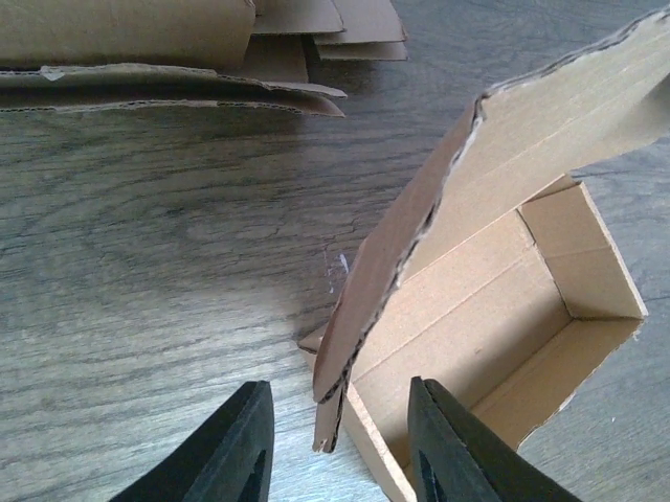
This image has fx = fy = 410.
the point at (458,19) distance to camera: 11.5 in
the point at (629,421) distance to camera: 11.6 in
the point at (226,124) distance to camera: 8.8 in
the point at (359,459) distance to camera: 8.8 in
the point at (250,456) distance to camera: 2.9 in
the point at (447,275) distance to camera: 10.1 in
